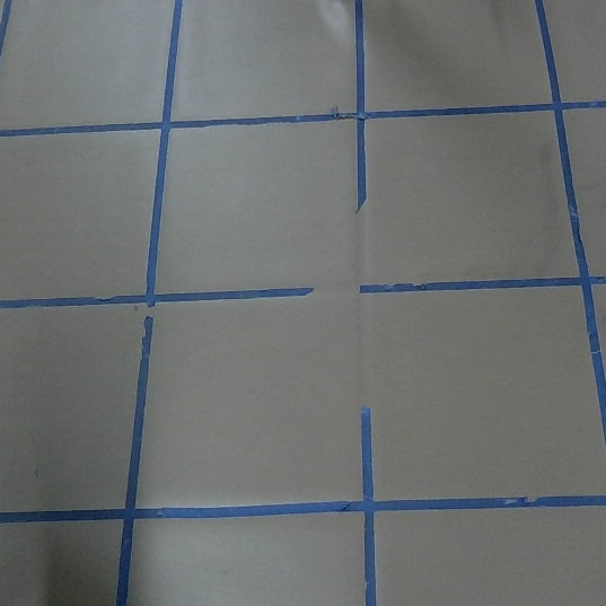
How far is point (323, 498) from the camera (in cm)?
79.3
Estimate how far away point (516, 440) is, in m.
0.802
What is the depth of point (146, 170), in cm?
96.5
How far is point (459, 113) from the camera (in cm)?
97.8
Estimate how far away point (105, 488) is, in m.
0.806
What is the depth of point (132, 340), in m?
0.871
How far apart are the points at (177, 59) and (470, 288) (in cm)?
49.6
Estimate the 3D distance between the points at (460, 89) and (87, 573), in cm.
70.0
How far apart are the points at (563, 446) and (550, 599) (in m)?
0.149
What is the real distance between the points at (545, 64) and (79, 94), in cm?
60.1
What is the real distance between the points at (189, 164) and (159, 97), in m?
0.110
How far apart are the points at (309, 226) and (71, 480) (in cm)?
37.8
